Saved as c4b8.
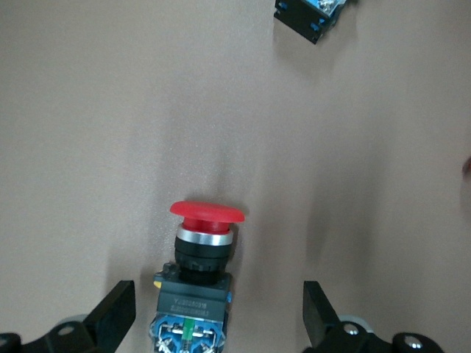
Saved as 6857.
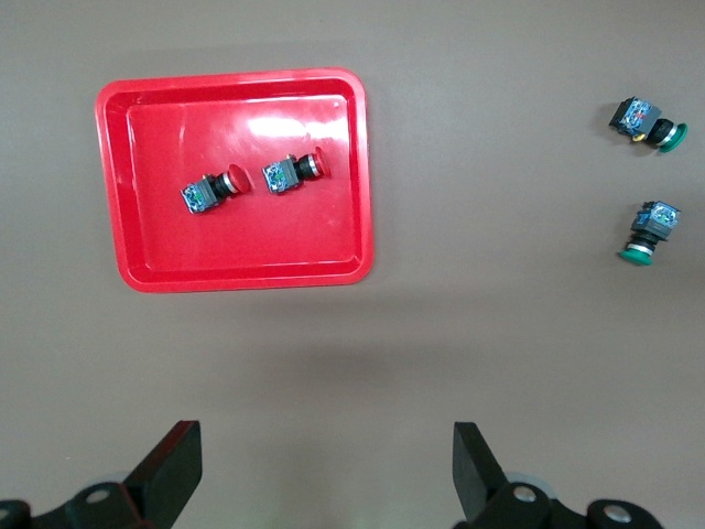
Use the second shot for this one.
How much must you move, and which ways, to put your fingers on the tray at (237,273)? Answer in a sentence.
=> My fingers reach the tray at (237,273) once I move 6 inches to the left, 1 inch up and 16 inches forward.
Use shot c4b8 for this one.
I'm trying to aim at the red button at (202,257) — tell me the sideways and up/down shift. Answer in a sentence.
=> Aligning the claw with the red button at (202,257) in the end effector's frame takes 0 inches to the left and 1 inch up.
